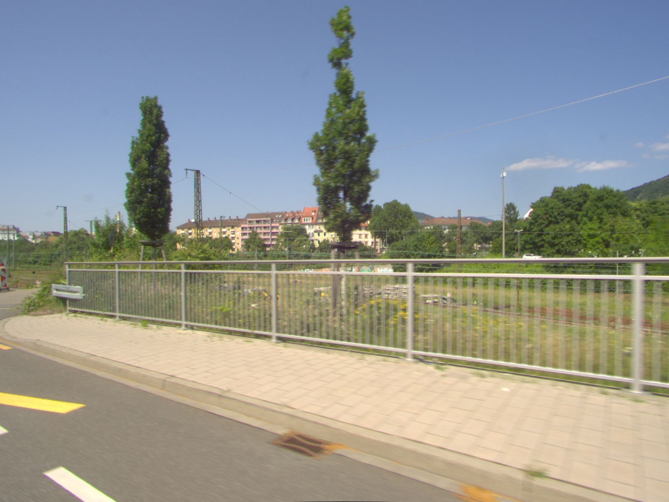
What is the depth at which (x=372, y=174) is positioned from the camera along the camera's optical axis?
821 centimetres

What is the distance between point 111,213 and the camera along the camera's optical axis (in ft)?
103

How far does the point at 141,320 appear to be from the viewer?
373 inches

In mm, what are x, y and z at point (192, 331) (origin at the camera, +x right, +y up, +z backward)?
(-2689, -1475, -7818)

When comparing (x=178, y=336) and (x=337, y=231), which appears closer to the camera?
(x=178, y=336)

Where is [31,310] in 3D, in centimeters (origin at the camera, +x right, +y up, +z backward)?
(-839, -159, -1152)

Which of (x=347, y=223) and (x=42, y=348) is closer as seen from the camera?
(x=42, y=348)

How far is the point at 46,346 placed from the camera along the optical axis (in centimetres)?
684

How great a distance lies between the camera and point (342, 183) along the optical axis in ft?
26.8

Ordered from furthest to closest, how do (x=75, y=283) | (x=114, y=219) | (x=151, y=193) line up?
1. (x=114, y=219)
2. (x=151, y=193)
3. (x=75, y=283)

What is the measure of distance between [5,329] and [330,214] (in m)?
7.11

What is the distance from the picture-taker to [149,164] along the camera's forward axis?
12.1 m

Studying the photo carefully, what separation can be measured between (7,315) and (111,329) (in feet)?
16.4

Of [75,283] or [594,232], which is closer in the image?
[75,283]

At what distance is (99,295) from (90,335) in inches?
116

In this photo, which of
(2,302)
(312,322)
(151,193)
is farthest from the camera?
(2,302)

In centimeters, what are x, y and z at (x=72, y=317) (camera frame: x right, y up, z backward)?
(-637, -155, -1006)

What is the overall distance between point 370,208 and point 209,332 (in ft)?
13.0

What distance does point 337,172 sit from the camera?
8183mm

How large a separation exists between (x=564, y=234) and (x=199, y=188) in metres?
66.7

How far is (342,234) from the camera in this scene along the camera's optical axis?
846 cm

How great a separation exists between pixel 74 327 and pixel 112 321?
2.91 feet

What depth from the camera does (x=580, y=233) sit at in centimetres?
7637
